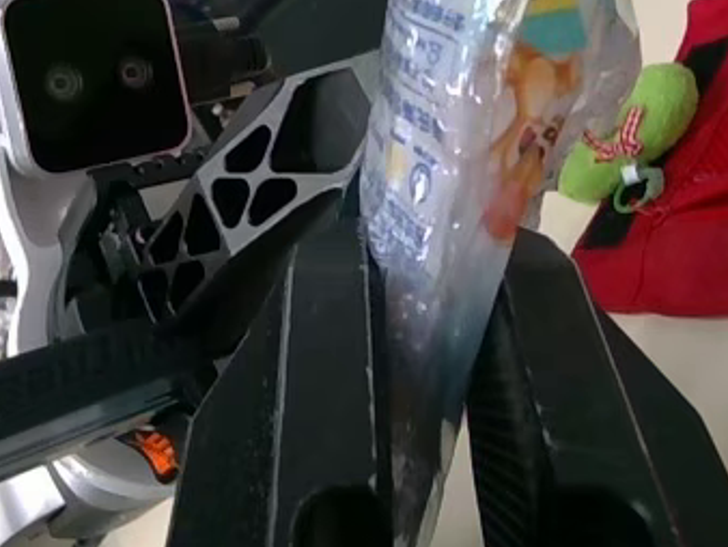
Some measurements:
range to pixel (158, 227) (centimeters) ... 17.0
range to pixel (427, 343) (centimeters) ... 7.2
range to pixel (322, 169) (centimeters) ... 16.3
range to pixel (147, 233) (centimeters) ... 17.0
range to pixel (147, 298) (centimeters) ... 16.3
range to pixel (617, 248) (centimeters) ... 35.5
